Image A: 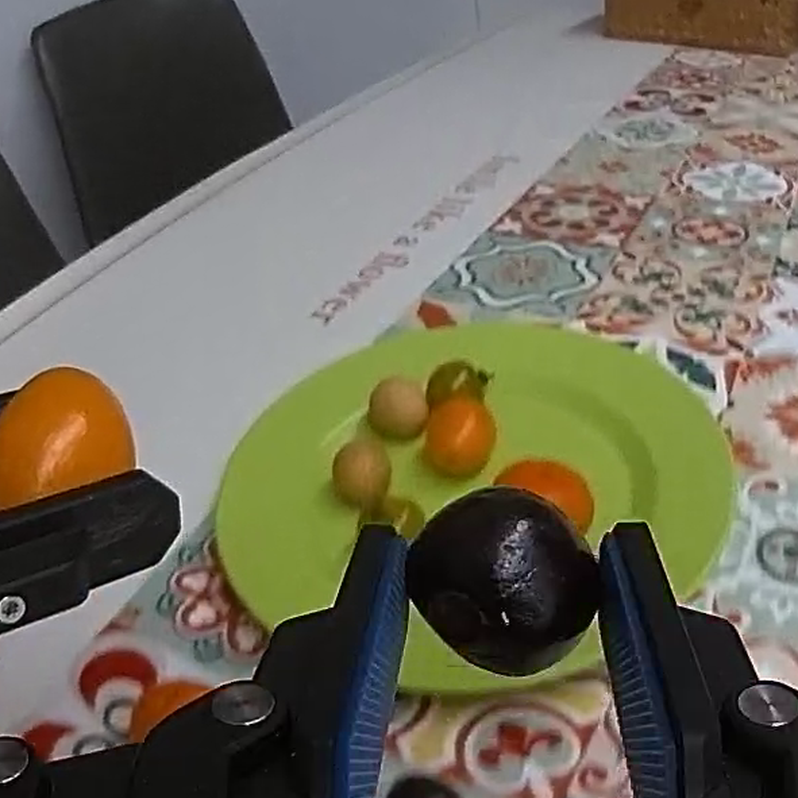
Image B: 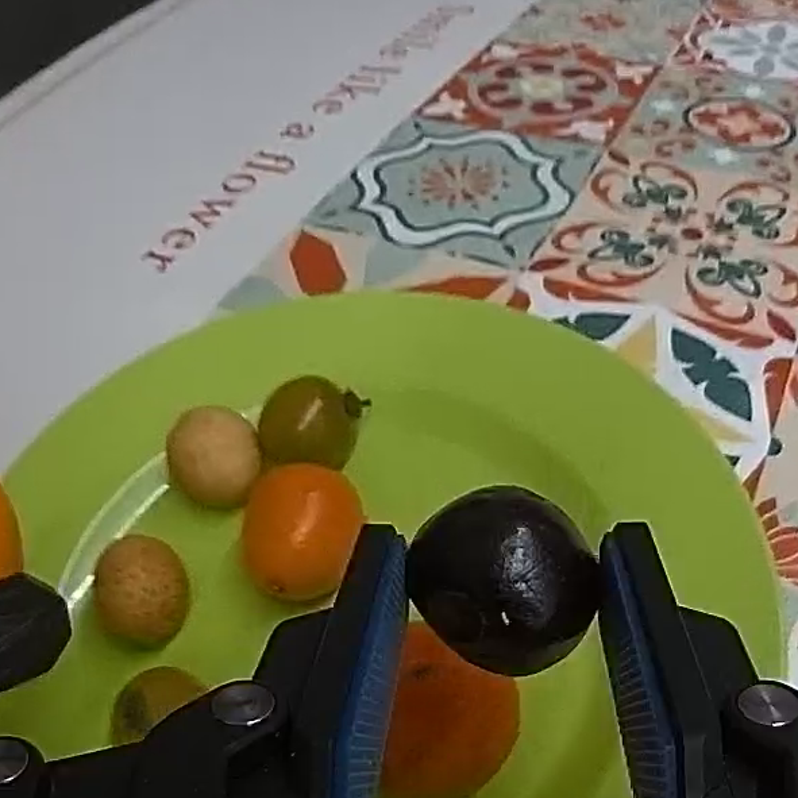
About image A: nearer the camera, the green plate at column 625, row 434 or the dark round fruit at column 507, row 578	The dark round fruit
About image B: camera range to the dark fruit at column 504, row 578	11.1 cm
